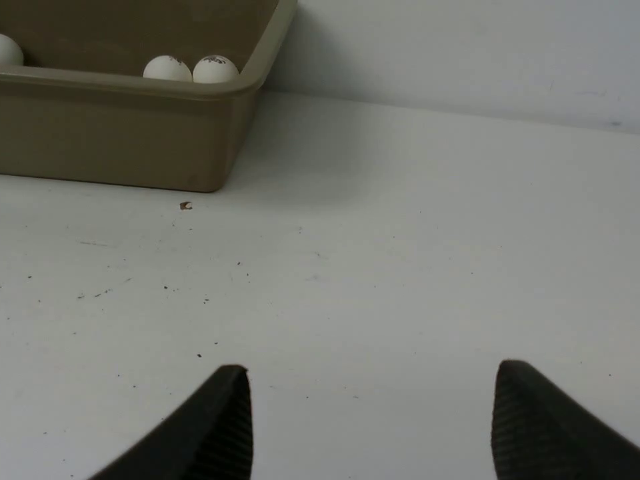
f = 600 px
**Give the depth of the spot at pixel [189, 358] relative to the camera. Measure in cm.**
31.9 centimetres

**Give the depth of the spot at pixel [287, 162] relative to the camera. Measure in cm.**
49.1 centimetres

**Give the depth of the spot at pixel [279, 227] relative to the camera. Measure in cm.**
41.6 centimetres

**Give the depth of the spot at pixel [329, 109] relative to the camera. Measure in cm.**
57.8 centimetres

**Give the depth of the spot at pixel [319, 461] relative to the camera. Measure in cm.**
27.1 centimetres

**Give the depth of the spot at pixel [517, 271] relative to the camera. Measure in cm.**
38.8 centimetres

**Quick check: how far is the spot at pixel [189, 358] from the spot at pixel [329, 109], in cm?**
32.8 centimetres

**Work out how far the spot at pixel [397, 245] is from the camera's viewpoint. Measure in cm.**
40.6 centimetres

